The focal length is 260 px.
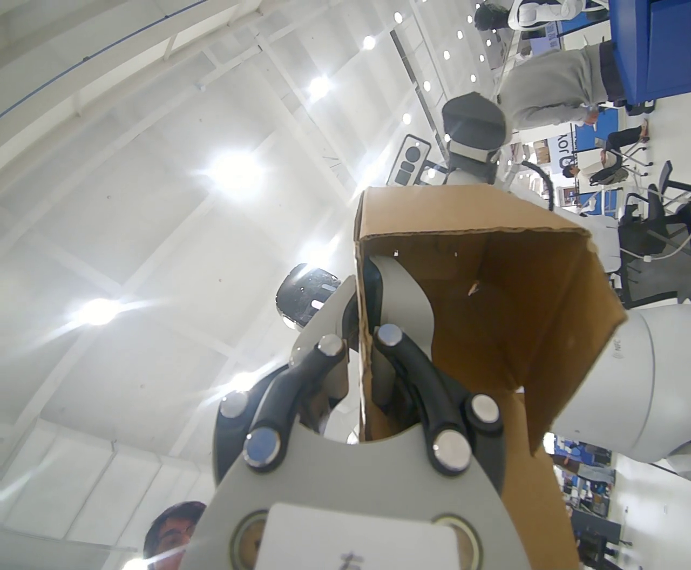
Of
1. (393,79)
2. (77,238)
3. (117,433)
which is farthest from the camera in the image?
(393,79)

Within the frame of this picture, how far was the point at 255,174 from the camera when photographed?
3756mm

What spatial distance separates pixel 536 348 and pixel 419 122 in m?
6.31

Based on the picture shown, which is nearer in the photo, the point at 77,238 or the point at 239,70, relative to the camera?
the point at 77,238

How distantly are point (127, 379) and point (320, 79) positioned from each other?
5.36m

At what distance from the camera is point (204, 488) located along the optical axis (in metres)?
3.94

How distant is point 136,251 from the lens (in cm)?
314.8

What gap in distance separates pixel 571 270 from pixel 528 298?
3.4 centimetres

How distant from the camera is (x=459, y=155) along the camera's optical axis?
0.23 meters

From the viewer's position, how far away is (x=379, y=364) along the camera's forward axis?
3.35 inches

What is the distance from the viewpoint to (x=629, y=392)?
304 mm

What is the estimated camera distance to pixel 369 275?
4.32 inches

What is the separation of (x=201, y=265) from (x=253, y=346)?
1.51 meters

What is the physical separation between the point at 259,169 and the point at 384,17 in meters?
3.91

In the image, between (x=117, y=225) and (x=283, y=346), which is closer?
(x=117, y=225)

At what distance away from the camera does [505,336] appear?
0.498 ft

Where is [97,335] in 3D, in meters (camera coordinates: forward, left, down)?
(3.030, 3.313, 0.827)

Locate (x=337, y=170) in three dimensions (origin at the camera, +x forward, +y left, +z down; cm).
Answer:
(441.4, 27.5, -172.7)

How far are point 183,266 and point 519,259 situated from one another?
13.566 ft

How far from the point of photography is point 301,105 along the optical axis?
3.99m

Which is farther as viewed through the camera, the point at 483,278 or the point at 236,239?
the point at 236,239

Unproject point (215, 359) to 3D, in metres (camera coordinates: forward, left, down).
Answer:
(3.871, 2.145, 1.368)

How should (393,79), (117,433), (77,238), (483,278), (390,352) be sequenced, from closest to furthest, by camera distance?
(390,352) < (483,278) < (77,238) < (117,433) < (393,79)
